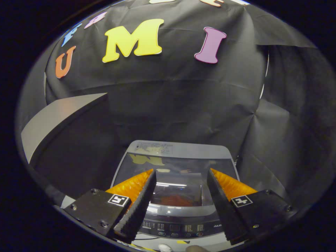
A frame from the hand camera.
**Find how much deeper pixel x=240, y=130 is than pixel x=138, y=166 in this image. A rough figure will do. Answer in a sentence.**
Pixel x=240, y=130 sits 291 millimetres further back.

**Hey, which is nearer the camera, pixel x=141, y=139 or pixel x=162, y=148? Answer in a sentence.**
That's pixel x=162, y=148.

**Which would the camera see as farther away: pixel x=242, y=188 or the grey top-loading washing machine near x=178, y=148? Answer in a sentence.**
It would be the grey top-loading washing machine near x=178, y=148.

